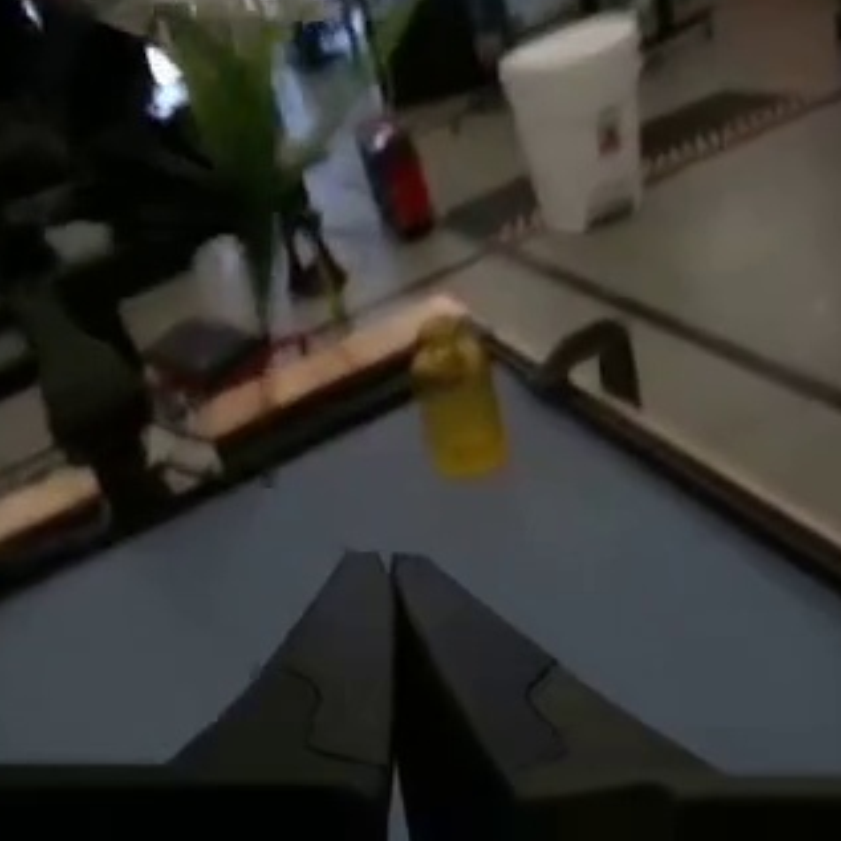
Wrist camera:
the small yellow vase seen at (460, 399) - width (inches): 2.4
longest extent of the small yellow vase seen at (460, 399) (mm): 133
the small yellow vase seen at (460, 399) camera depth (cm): 67.0
